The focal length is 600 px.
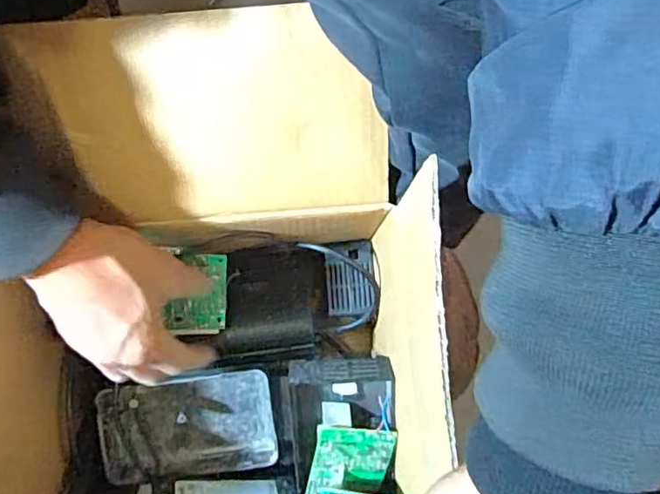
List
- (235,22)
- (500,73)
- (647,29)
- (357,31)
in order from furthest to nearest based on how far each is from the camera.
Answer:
(235,22), (357,31), (500,73), (647,29)

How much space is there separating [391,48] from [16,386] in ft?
1.189

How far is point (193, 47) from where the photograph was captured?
0.357 metres

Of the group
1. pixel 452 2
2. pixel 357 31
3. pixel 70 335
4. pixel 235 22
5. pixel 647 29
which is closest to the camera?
pixel 647 29

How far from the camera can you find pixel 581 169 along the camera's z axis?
156mm

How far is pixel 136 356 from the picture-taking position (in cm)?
38.7

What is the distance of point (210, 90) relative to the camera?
0.370m

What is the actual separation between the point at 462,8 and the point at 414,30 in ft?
0.133

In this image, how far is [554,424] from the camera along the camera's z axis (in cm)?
17.8

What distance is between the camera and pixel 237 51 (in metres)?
0.360

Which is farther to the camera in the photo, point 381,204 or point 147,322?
point 381,204

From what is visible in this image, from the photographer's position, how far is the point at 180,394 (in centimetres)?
53.7

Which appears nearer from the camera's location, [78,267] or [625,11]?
[625,11]

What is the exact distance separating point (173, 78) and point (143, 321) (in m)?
0.155

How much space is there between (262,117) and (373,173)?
0.282ft

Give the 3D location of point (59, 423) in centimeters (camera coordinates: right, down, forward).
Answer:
(-22.4, 14.3, 49.8)

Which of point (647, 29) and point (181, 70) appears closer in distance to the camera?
point (647, 29)

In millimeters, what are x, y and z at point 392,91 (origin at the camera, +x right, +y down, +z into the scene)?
(31, -79, 292)

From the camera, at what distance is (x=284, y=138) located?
0.390 m

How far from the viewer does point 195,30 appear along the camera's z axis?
0.352m

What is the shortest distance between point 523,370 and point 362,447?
338mm

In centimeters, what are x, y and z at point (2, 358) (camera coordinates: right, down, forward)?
(-23.2, 7.7, 42.1)
